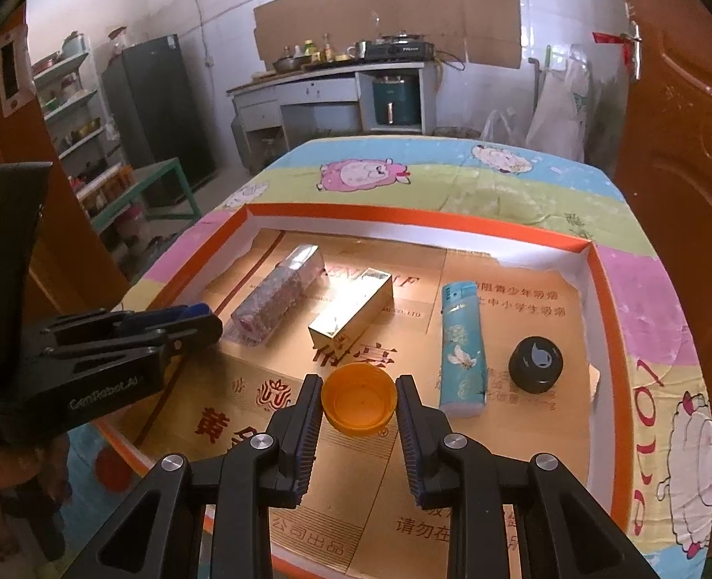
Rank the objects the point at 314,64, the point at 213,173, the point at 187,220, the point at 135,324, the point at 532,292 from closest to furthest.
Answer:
the point at 135,324 → the point at 532,292 → the point at 314,64 → the point at 187,220 → the point at 213,173

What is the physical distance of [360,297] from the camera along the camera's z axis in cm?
17.4

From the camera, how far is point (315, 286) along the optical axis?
0.216 metres

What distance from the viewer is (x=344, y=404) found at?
112 mm

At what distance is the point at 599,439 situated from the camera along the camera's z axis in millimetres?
101

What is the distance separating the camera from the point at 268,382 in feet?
0.534

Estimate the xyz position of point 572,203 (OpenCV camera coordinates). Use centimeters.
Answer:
(24.5, -10.2, 27.1)

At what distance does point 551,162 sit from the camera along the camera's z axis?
35.7 centimetres

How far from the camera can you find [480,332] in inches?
5.98

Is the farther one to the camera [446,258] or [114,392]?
[446,258]

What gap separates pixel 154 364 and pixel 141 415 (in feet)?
0.317

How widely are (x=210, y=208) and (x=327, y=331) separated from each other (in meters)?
2.138

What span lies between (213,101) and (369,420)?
114.60 inches

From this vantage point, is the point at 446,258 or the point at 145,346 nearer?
the point at 145,346

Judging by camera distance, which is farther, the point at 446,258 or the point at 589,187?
the point at 589,187

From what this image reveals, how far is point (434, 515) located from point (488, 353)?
3.58 inches

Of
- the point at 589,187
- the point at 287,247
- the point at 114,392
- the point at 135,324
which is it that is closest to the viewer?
the point at 114,392

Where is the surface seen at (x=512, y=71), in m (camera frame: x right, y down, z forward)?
(0.900, -1.297, 1.263)

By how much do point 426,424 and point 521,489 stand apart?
0.116 ft

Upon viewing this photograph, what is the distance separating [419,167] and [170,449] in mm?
380

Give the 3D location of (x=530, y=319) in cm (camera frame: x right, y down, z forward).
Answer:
(10.8, 1.8, 16.5)

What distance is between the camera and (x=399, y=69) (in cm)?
122.2

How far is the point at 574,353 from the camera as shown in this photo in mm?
141
